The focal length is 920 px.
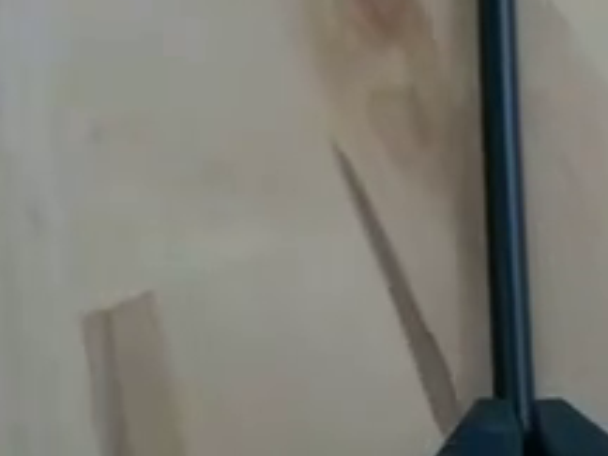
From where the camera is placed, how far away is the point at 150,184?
15.1 cm

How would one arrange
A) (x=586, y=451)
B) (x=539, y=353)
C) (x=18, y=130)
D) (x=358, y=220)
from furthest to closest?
(x=18, y=130), (x=358, y=220), (x=539, y=353), (x=586, y=451)

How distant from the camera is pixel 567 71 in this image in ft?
0.466

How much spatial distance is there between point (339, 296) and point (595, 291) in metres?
0.036

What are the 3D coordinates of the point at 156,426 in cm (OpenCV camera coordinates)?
(-1.9, 2.7, 12.6)

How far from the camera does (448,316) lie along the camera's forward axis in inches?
4.84

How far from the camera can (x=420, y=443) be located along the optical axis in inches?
4.47

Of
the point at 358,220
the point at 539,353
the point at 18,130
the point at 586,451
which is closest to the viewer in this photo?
the point at 586,451

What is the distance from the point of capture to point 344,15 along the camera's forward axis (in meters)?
0.162

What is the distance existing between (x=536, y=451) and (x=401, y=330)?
3.7 centimetres

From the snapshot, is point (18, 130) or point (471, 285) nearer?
point (471, 285)

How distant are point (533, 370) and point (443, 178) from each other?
35 mm

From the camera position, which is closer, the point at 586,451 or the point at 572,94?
the point at 586,451

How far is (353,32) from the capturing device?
0.523 ft

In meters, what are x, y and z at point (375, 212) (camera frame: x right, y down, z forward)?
(0.011, -0.002, 0.136)

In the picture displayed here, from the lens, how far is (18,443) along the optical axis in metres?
0.130

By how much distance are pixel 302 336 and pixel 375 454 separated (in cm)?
2.1

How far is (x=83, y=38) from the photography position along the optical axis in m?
0.176

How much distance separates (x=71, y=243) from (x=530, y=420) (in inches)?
3.13

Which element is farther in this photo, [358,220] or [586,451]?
[358,220]

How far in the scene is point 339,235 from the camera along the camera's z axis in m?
0.135

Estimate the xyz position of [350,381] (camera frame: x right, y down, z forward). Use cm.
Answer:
(0.6, 2.0, 12.1)

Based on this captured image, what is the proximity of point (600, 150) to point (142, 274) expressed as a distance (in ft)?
0.231
